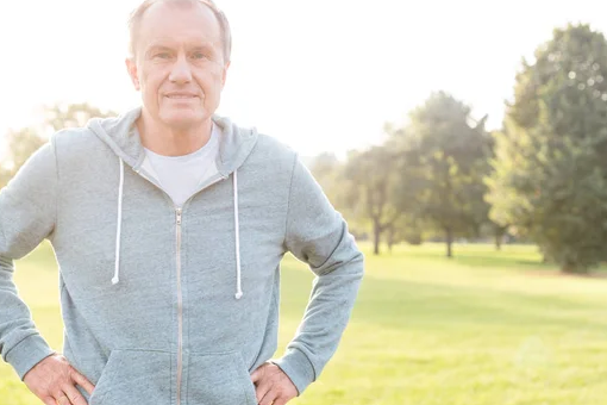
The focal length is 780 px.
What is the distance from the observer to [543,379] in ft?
33.7

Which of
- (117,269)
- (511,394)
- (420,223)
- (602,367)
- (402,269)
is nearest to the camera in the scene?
(117,269)

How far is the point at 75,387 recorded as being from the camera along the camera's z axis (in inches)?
106

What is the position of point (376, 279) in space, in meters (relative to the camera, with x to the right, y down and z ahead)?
(2.97, 3.12, 31.57)

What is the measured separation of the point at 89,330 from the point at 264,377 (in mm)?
649

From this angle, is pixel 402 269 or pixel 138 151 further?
pixel 402 269

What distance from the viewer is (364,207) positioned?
189 feet

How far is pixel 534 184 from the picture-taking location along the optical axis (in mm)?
36452

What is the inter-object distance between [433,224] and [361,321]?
41.6 m

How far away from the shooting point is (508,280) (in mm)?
32519

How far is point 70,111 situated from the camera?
6121 centimetres

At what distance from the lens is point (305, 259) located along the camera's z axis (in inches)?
124

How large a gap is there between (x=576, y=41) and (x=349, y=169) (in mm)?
21842

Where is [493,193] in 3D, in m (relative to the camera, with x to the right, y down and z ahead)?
(10.07, -0.47, 41.52)

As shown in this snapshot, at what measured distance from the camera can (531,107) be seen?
38.8 metres

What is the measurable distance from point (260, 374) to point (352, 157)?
54.0m

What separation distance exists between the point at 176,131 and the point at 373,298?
2054 centimetres

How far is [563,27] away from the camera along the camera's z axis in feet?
127

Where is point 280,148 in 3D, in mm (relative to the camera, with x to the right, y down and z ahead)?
(-88, -205, 2941)

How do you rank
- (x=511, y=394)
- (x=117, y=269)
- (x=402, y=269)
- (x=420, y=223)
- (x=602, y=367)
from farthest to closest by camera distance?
(x=420, y=223)
(x=402, y=269)
(x=602, y=367)
(x=511, y=394)
(x=117, y=269)

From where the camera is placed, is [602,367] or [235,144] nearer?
[235,144]

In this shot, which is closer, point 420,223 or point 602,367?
point 602,367

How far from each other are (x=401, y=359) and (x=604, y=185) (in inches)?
1078
